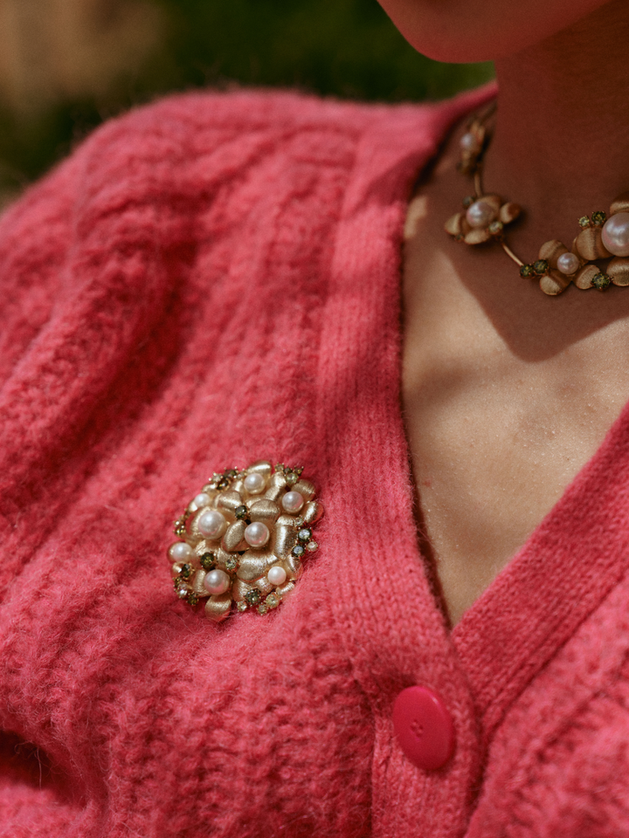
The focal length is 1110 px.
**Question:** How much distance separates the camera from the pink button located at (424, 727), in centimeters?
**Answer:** Approx. 27.3 cm

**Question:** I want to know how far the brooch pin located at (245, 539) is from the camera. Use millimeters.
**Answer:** Approx. 304 mm

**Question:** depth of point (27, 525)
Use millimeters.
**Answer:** Approx. 321 mm

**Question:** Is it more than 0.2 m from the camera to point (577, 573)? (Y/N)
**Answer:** Y

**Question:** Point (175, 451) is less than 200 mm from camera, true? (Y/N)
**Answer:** N

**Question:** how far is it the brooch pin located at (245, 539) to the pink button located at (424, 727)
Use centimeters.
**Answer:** Approx. 7.0 cm

